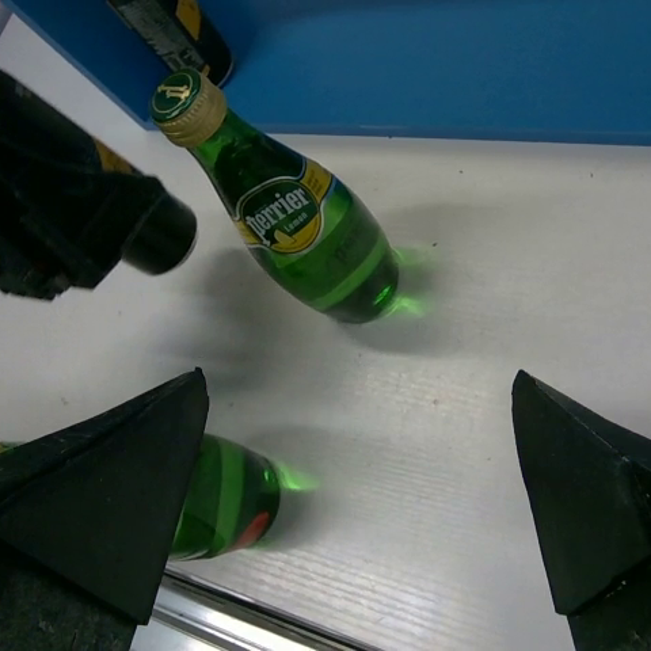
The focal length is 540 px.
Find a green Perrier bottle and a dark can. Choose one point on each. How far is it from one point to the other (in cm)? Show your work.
Green Perrier bottle: pixel (303, 224), depth ≈ 25.7 cm
Dark can: pixel (2, 107), depth ≈ 24.9 cm
Gap in the image plane ≈ 15.1 cm
Depth gap = 25.7 - 24.9 = 0.8 cm
Distance = sqrt(gap in the image plane^2 + depth gap^2) = sqrt(15.1^2 + 0.8^2) = 15.1 cm
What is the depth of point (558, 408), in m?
0.112
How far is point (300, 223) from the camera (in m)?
0.256
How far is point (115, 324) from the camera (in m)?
0.441
